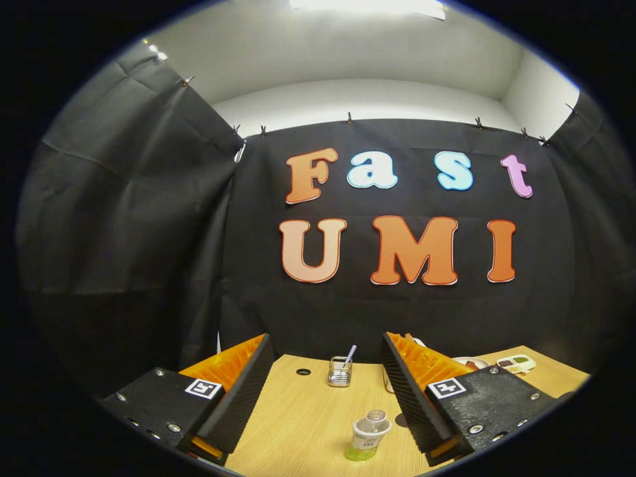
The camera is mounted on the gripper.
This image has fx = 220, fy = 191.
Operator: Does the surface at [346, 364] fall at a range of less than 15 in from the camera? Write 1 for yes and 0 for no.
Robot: 0
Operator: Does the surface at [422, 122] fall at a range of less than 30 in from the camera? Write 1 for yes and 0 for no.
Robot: 0
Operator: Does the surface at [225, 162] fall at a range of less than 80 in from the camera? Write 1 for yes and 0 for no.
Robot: 1
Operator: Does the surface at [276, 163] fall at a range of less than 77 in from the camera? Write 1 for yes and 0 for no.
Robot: 1
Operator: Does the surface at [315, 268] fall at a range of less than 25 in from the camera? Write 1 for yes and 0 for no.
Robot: 0
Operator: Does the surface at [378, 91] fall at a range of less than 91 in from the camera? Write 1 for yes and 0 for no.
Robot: 1
